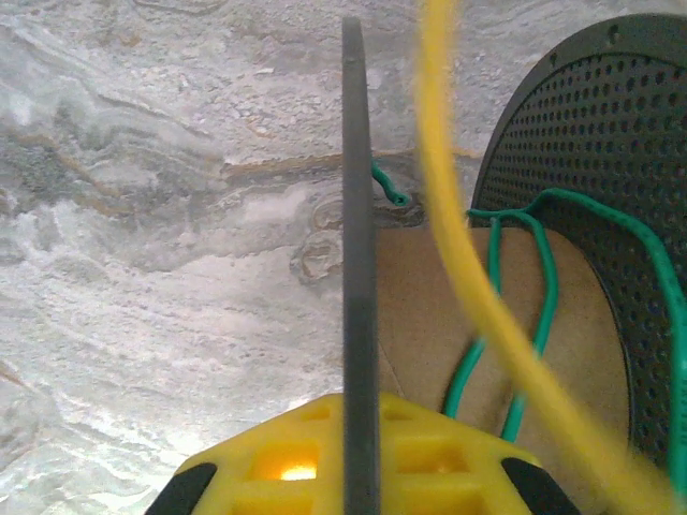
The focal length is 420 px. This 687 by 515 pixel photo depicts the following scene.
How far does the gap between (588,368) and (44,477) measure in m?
0.30

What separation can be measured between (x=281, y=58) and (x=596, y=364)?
0.627 ft

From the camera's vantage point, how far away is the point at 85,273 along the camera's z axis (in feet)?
0.75

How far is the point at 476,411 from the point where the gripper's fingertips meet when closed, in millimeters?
38

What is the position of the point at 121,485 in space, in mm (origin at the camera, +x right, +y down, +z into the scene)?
(-138, 139, 254)

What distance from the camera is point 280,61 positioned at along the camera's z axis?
21.2cm

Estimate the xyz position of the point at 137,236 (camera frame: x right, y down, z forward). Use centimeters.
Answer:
(-11.3, -1.2, 22.6)

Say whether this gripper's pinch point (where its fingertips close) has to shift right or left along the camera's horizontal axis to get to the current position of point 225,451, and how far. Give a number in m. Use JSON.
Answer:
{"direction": "left", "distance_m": 0.021}

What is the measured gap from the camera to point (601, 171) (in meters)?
0.12

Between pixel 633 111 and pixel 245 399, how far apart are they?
0.747 ft

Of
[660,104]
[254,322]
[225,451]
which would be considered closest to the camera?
[225,451]

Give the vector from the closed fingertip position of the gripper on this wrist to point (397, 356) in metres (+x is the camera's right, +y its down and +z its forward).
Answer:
(0.012, -0.009, 0.018)

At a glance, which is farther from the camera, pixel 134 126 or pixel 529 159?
pixel 134 126

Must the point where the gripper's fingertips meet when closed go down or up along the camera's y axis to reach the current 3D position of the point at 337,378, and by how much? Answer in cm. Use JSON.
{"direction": "down", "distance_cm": 3.5}

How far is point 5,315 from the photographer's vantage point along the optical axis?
0.23 m

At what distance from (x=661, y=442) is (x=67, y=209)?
0.27m

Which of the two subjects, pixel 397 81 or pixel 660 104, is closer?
pixel 660 104

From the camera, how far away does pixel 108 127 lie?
21.4 centimetres

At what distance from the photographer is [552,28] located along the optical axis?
0.21 m

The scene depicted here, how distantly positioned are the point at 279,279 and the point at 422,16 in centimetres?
15.5

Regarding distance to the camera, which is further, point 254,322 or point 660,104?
point 254,322

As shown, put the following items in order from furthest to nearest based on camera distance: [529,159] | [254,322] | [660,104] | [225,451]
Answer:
[254,322] → [529,159] → [660,104] → [225,451]

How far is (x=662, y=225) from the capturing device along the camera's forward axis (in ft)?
0.33

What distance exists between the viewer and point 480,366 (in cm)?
11.3

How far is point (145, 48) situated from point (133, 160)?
55 mm

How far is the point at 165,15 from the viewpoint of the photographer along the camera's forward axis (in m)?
0.20

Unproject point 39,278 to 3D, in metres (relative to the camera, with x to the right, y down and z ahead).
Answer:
(-0.169, 0.011, 0.228)
